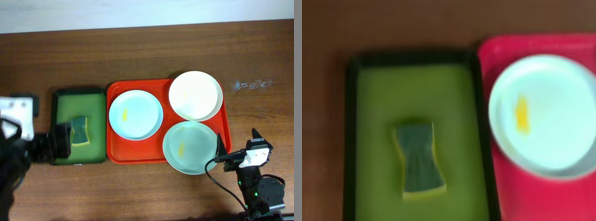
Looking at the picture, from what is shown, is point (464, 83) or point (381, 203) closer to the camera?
point (381, 203)

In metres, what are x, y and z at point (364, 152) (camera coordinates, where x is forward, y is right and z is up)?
(0.465, -0.115, -0.057)

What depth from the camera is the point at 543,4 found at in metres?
0.60

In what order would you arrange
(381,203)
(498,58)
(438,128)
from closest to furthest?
1. (381,203)
2. (438,128)
3. (498,58)

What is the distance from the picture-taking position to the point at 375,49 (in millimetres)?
539

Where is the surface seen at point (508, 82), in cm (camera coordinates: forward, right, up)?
(51.2, 9.3, 4.4)

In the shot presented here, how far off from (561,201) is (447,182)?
0.519 feet

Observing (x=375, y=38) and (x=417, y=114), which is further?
(x=375, y=38)

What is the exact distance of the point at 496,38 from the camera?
53.8 centimetres

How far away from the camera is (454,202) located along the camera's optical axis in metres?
0.44

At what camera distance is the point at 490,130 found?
484mm

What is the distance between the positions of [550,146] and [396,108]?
0.23 m

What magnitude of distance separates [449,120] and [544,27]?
0.804 ft

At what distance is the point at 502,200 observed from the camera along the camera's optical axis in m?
0.45

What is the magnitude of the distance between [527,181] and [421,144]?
156 millimetres

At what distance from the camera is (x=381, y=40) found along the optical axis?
54.6cm

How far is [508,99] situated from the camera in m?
0.51

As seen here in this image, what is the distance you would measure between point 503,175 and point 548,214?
0.08 m

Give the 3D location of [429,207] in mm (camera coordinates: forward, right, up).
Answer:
(441, -25, -128)

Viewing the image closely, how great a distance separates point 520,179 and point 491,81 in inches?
6.19

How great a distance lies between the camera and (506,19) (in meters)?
0.58

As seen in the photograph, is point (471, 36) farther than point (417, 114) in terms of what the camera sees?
Yes

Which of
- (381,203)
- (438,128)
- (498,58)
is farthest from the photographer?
(498,58)
